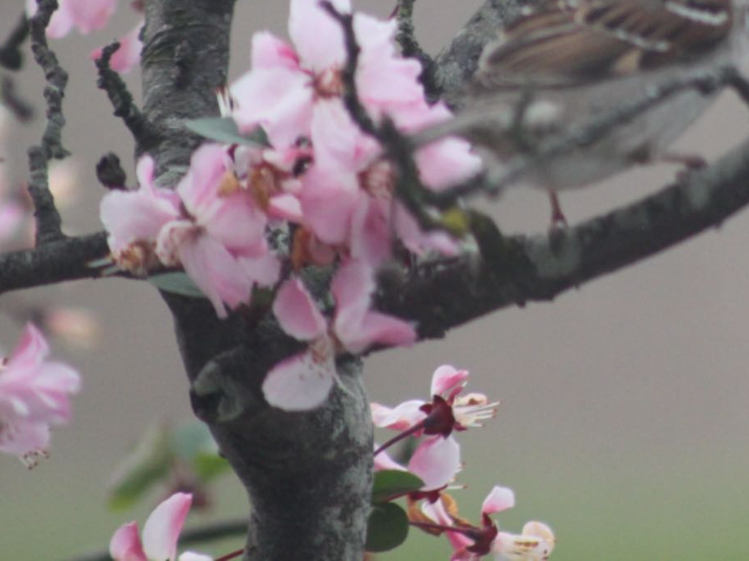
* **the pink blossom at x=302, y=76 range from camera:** 0.47 m
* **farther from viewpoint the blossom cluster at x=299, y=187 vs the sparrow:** the sparrow
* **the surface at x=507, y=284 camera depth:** 0.47 m
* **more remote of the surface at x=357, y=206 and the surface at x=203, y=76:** the surface at x=203, y=76
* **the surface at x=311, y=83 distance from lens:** 0.46 m
